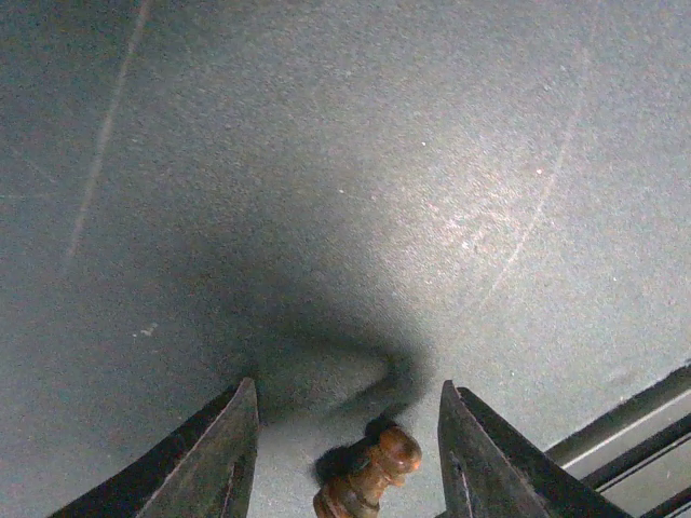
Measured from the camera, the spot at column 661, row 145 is 9.9cm away.
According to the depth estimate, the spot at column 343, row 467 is 10.9cm from the camera.
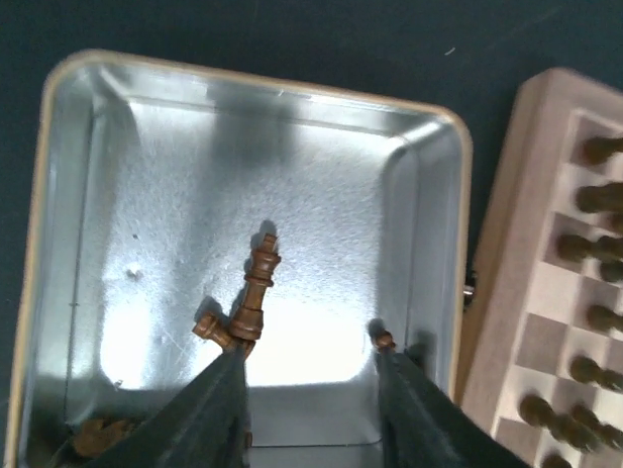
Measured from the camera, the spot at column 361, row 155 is 22.5cm away.
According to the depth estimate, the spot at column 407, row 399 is 6.7cm from the camera.
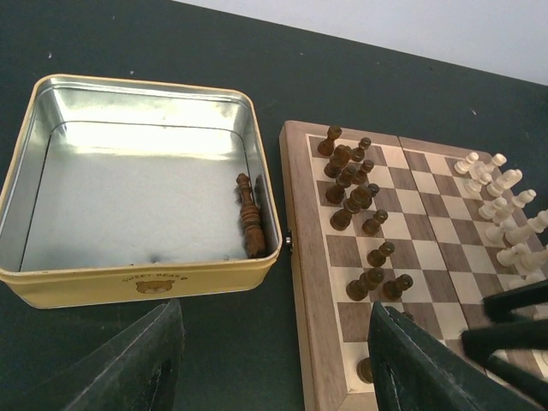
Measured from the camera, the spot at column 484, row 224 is 35.9cm away.
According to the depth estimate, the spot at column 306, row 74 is 47.6cm from the camera.
